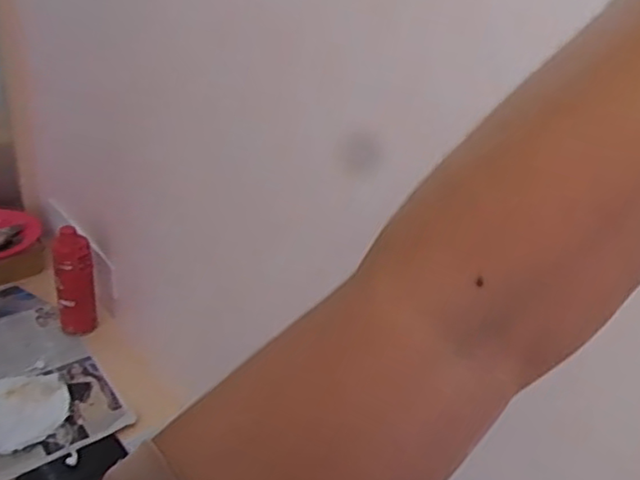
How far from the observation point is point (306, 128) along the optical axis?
142.3cm

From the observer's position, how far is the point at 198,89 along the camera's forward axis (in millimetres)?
1341

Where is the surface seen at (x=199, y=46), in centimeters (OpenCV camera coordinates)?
(-24.9, -40.1, 130.3)

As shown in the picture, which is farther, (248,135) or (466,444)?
(248,135)

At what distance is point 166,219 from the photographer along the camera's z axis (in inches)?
56.14

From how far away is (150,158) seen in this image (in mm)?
1374

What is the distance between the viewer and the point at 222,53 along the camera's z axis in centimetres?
131.9

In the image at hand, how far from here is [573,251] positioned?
0.604 ft

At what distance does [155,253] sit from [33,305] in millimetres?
329

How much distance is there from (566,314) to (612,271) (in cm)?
1.8

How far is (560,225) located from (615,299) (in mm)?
40

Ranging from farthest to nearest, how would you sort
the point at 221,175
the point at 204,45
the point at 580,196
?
the point at 221,175 > the point at 204,45 > the point at 580,196

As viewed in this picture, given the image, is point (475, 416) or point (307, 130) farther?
point (307, 130)

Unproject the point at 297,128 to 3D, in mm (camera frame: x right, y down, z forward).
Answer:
(-52, -251, 1423)

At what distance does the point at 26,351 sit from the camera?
130.2cm

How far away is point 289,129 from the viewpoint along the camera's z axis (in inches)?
55.82

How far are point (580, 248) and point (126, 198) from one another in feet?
4.345

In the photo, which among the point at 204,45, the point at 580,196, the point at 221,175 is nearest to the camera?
the point at 580,196

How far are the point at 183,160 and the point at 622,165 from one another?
1289 mm

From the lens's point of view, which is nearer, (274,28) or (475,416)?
(475,416)

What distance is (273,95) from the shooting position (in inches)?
54.32

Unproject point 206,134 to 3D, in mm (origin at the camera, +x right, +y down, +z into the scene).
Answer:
(-251, -234, 1400)

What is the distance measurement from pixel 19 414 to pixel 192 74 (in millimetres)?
748
